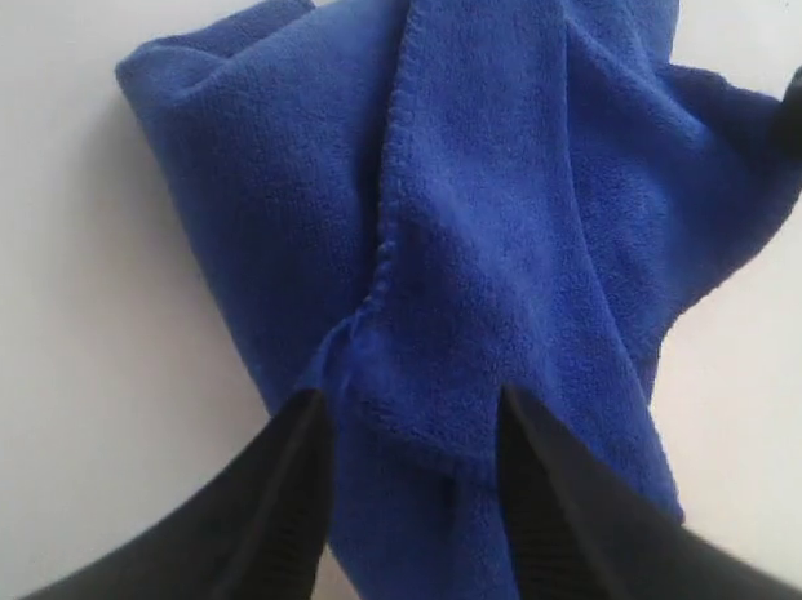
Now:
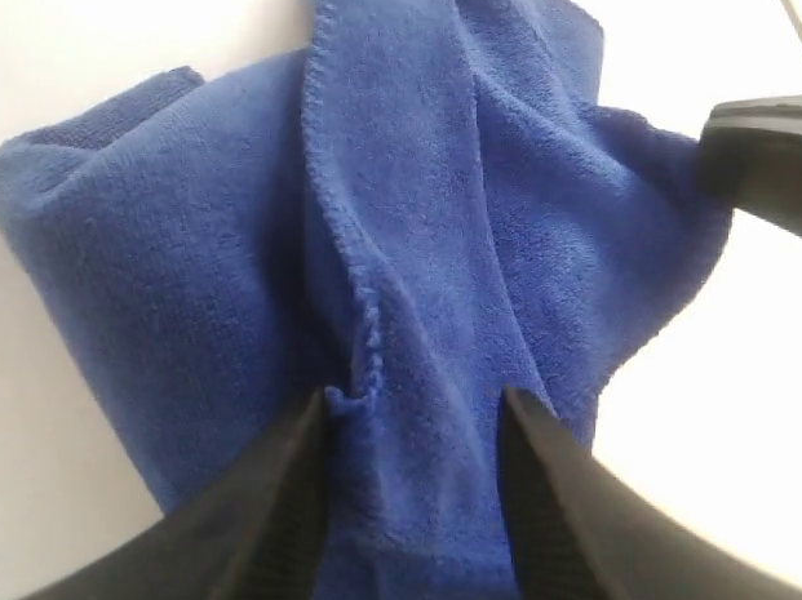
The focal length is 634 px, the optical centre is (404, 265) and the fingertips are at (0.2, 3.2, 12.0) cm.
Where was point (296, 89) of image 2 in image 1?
[402, 16]
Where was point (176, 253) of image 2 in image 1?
[298, 154]
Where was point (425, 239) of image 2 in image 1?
[509, 171]
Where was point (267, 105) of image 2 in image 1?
[376, 30]
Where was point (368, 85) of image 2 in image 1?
[469, 17]
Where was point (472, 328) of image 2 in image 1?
[549, 260]
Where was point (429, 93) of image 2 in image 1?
[524, 30]
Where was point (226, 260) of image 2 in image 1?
[337, 167]
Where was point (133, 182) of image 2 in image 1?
[265, 85]
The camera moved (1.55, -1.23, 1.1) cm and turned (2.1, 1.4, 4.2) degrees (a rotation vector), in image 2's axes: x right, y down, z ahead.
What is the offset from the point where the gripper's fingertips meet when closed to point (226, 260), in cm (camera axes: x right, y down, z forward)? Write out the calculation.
In image 1: (337, 167)
Lens distortion: small
Without the rotation = (337, 167) rotated by (-2.1, -1.4, -4.2) degrees = (316, 196)
Shift in x = 316 − 226 = 90 px
Pixels from centre = 316 − 404 = -88 px
Depth = (focal length × move right − pixels from centre × move ahead) / shift = (634 × 1.55 − (-88) × 1.1) / 90 = (982.7 − (-96.8)) / 90 = 1079.5 / 90 = 12.0 cm
Right of the camera = (x − centre x) × depth / focal length = (226 − 404) × 12.0 / 634 = -3.4 cm
Down from the camera = (y − centre y) × depth / focal length = (260 − 265) × 12.0 / 634 = -0.1 cm
From the fingertips = (right, down, depth) − fingertips = (-3.4, -0.1, 12.0) − (0.2, 3.2, 12.0) = (-3.6, -3.3, 0.0) cm
Between the fingers? no
